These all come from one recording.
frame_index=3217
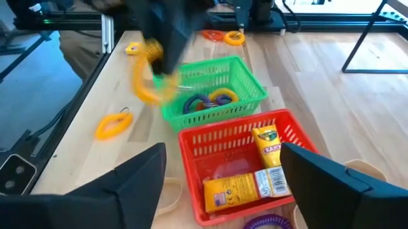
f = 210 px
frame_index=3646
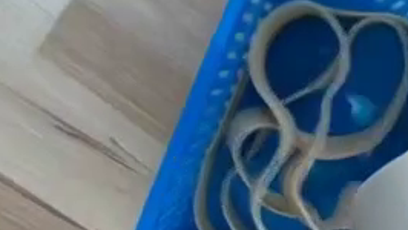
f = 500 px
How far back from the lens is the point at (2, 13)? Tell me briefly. 9 in.
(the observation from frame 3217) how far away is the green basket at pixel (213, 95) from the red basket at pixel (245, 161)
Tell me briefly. My estimate is 5 in.
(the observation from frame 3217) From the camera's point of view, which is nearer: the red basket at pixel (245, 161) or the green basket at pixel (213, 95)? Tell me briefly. Looks like the red basket.
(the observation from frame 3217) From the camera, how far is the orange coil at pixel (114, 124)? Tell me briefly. Depth: 13 in.
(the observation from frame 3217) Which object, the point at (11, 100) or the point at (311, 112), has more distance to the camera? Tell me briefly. My answer is the point at (11, 100).
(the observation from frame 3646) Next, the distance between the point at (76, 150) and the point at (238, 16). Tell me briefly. 4 in
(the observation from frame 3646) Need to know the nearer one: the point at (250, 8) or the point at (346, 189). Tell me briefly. The point at (250, 8), I think.
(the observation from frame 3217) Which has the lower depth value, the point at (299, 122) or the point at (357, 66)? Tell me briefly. The point at (299, 122), it seems.
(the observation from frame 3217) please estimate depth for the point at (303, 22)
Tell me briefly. Around 21 in.
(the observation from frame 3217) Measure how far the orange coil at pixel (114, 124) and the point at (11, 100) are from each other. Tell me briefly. Looks like 71 in.
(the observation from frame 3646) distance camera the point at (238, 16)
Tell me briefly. The point at (238, 16) sits about 6 in away.
